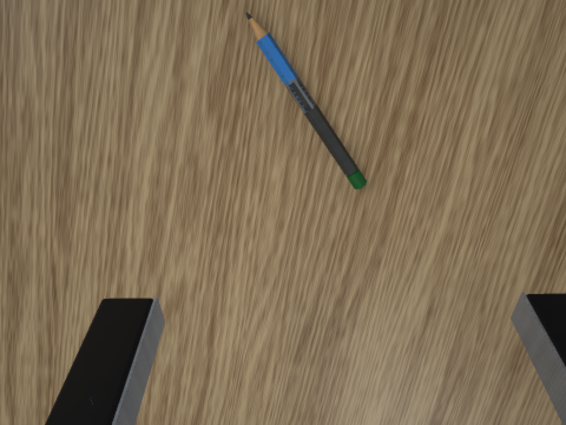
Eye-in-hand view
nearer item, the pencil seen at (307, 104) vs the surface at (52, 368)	the pencil seen at (307, 104)
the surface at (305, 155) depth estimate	0.211 metres
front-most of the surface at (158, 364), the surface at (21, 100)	the surface at (21, 100)
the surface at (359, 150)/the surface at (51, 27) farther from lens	the surface at (359, 150)
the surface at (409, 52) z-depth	0.203 metres
